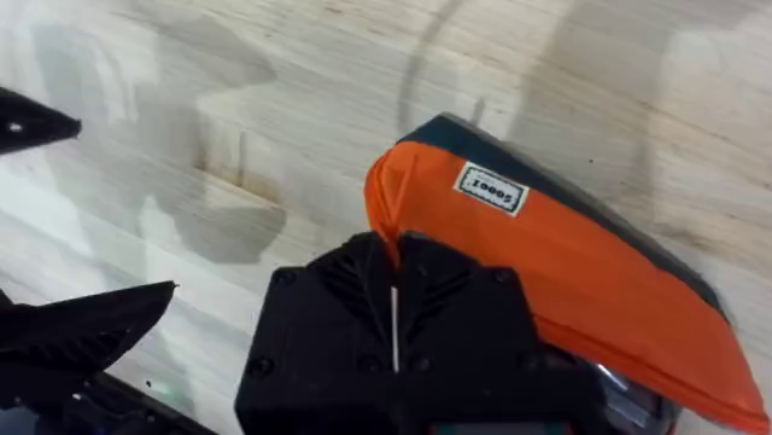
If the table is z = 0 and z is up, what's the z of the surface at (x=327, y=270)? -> roughly 19 centimeters
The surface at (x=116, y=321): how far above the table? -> roughly 13 centimeters
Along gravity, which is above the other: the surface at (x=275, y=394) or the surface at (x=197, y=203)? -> the surface at (x=275, y=394)
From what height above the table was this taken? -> roughly 28 centimeters
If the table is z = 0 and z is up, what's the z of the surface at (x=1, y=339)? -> roughly 16 centimeters
